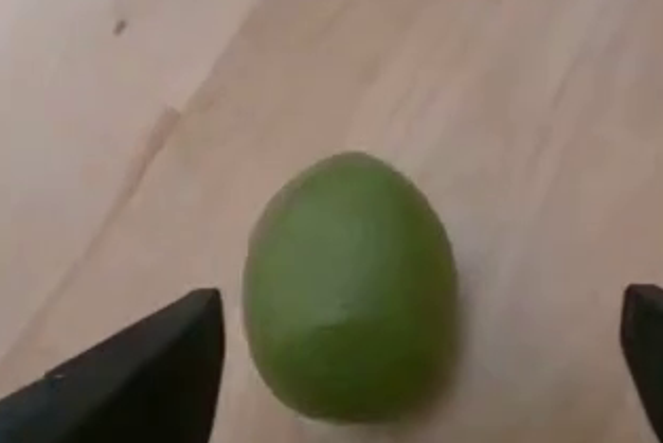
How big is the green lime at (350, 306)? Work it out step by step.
True span ≈ 5.8 cm
Edge pixels: (350, 153), (350, 420)
Span in pixels = 420 − 153 = 267 px
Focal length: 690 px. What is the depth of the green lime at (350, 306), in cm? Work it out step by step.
Depth = focal length × true span / span in pixels = 690 × 5.8 / 267 = 15.0 cm
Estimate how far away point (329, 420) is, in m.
0.14
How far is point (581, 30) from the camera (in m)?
0.19
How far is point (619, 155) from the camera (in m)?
0.18
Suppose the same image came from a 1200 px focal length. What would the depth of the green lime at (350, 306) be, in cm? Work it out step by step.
Depth = focal length × true span / span in pixels = 1200 × 5.8 / 267 = 26.1 cm
